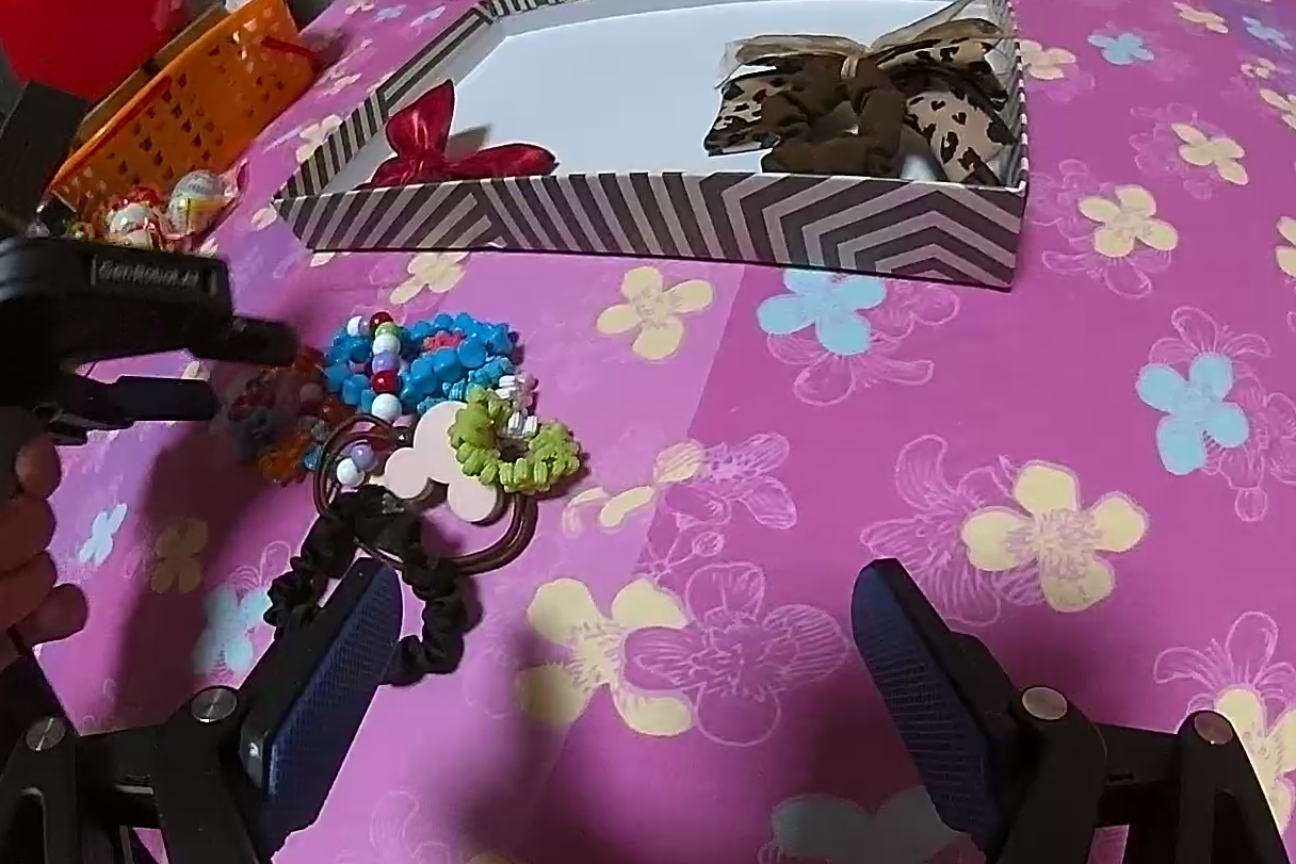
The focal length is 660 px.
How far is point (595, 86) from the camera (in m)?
0.32
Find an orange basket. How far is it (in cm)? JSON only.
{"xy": [198, 115], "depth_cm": 47.7}
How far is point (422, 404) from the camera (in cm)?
21.1
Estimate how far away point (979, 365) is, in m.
0.16
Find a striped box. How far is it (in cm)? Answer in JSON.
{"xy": [933, 230], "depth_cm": 16.3}
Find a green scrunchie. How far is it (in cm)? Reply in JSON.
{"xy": [548, 461], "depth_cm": 17.2}
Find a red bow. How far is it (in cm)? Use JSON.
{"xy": [418, 129], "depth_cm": 30.1}
